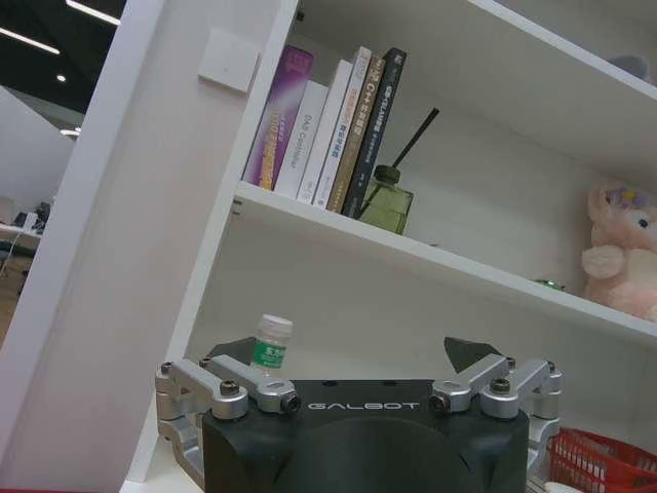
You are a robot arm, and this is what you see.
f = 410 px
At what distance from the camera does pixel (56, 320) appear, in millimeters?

~634 millimeters

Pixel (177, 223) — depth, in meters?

~0.679 meters

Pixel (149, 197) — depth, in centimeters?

~67.0 centimeters

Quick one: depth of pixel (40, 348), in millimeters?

~618 millimeters

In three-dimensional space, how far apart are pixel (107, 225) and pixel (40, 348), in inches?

~8.3 inches

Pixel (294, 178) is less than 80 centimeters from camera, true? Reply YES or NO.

YES

